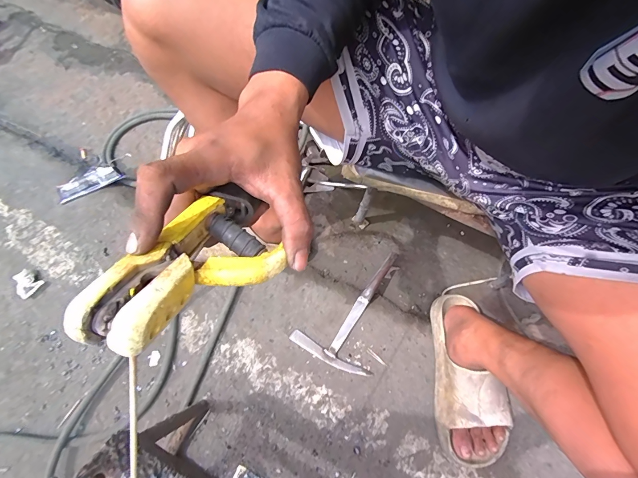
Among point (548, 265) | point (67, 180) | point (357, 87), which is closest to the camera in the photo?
point (548, 265)

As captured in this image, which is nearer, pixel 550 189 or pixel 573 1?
pixel 573 1

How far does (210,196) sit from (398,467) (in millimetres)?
588

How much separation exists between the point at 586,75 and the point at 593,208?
0.20 meters

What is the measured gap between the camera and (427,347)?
0.67 metres

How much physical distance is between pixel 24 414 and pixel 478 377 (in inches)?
33.02

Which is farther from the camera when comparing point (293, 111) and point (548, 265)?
point (548, 265)

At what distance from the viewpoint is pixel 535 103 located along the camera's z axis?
0.25m

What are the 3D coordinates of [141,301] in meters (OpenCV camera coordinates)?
(-0.088, 0.031, 0.166)

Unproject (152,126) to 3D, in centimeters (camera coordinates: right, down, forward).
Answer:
(-48.7, -32.8, 97.1)

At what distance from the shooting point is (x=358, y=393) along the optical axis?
63.5 cm

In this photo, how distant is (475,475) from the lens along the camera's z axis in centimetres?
57.7

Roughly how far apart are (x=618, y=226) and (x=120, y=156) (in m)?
1.06

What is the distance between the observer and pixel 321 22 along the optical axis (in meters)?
0.30

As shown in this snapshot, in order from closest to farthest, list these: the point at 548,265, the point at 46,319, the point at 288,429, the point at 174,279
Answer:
the point at 174,279 < the point at 548,265 < the point at 288,429 < the point at 46,319

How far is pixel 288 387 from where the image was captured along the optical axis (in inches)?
25.17

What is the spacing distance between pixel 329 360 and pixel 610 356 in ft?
1.49

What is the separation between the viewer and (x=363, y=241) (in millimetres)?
823

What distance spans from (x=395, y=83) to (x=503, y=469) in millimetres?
660

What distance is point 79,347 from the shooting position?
68.5 centimetres

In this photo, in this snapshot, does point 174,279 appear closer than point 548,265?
Yes

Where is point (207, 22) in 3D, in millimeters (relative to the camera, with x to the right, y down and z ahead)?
(-116, -225, 347)

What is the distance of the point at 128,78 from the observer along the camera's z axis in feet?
3.46
